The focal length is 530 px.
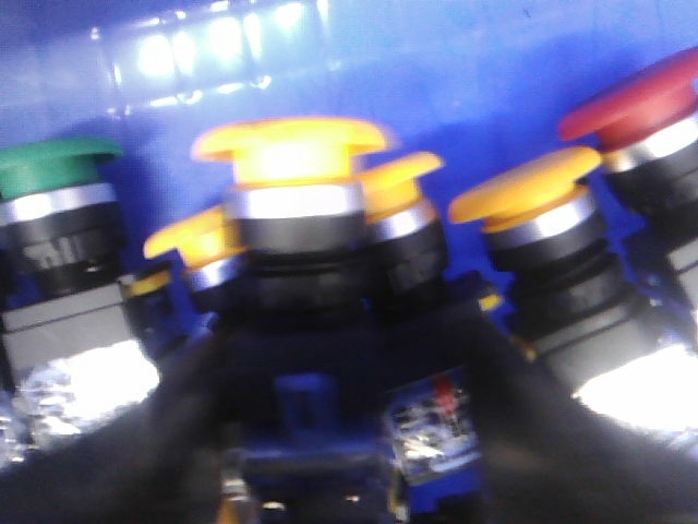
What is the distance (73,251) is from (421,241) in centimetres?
8.7

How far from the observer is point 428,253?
0.132 meters

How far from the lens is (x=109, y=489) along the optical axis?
0.061 m

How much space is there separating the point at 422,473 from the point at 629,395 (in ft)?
0.176

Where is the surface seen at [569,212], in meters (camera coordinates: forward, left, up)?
(0.127, -0.052, 0.006)

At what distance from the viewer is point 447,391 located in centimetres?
13.2

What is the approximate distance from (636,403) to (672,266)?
0.034m

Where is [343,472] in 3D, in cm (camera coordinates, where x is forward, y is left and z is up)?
(9.9, 0.1, -4.3)

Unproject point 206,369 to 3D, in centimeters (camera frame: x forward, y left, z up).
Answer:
(9.6, 2.6, -2.4)

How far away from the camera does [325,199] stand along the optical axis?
10.0cm

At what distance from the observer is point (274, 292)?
4.02 inches

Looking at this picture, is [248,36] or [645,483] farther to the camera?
[248,36]

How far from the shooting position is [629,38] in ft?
0.495

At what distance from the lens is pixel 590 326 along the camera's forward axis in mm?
128

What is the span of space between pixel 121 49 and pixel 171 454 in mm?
131

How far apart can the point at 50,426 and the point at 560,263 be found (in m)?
0.135

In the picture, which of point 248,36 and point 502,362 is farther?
point 248,36

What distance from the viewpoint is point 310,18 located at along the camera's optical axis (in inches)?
6.25

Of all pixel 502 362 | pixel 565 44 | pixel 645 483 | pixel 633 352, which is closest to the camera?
pixel 645 483

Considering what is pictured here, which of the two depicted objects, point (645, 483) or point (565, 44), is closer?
point (645, 483)

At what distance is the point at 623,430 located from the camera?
0.072 meters

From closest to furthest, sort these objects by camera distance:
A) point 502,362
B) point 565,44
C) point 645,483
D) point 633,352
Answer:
point 645,483, point 502,362, point 633,352, point 565,44

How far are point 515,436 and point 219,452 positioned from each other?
0.170 ft
